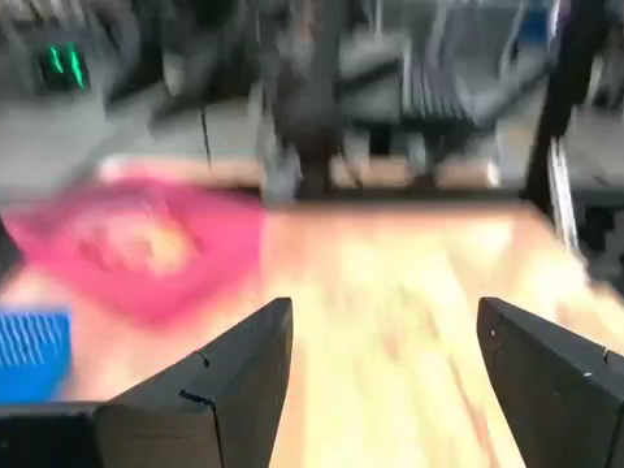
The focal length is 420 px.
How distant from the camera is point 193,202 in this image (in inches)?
22.80

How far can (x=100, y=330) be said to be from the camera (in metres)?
0.440

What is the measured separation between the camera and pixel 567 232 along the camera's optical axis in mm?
581

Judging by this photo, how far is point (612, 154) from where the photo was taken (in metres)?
3.174

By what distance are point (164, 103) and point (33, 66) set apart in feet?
15.435

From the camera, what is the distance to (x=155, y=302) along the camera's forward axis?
408 millimetres

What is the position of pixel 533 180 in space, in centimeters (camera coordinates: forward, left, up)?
(64.3, -35.3, 8.6)

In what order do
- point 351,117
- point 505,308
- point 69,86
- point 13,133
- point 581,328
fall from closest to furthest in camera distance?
1. point 505,308
2. point 581,328
3. point 351,117
4. point 13,133
5. point 69,86

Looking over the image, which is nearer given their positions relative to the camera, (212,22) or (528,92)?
(212,22)

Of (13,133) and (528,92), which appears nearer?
(528,92)

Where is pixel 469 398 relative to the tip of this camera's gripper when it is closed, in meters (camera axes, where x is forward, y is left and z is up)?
(0.250, -0.120, -0.125)

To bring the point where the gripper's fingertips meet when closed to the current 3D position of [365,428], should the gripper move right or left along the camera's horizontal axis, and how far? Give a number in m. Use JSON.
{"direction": "right", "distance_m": 0.025}

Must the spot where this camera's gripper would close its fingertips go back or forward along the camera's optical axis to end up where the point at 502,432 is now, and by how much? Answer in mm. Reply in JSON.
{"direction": "forward", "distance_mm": 220}

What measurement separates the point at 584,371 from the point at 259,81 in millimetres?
332

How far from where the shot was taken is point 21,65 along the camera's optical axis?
401.0 centimetres

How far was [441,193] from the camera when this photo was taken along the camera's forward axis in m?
0.677

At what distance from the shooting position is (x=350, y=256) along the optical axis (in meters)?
0.551

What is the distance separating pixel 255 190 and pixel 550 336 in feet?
2.096

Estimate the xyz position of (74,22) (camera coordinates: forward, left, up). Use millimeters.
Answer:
(4398, 2366, 2115)

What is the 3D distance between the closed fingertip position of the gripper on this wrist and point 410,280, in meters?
0.414

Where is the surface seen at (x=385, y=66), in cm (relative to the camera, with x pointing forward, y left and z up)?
(116.5, -20.6, 46.6)

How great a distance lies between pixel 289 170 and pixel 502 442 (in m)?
0.521

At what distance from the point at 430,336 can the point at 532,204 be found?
36.8cm

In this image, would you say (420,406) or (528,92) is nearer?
(420,406)

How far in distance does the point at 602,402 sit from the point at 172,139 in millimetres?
3527

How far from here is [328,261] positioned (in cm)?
54.2

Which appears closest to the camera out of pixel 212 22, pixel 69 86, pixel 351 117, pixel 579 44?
pixel 212 22
